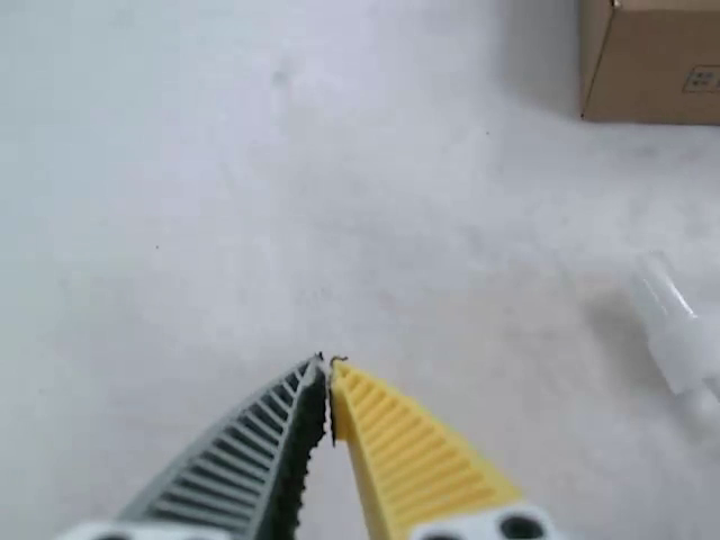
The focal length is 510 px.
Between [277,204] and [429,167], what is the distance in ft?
0.229

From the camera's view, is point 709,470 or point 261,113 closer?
point 709,470

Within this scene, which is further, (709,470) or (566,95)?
(566,95)

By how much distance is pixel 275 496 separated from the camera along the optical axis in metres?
0.085

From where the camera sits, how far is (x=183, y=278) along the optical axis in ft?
0.708

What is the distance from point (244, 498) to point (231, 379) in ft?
0.374

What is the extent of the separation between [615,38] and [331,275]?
0.446 ft

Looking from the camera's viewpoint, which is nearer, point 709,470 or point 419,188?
point 709,470

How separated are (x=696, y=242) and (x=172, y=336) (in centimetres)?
20.5

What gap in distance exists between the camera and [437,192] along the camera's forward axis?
218 millimetres

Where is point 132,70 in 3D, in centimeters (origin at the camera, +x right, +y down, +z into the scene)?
(-12.9, -11.3, 28.7)

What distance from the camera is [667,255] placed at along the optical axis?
190mm

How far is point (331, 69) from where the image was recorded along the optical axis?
0.870 ft

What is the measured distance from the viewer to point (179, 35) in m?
0.296

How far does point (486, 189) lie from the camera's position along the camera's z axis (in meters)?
0.216

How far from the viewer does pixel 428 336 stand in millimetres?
189

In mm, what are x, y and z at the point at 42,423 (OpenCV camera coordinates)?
(-121, 58, 193)
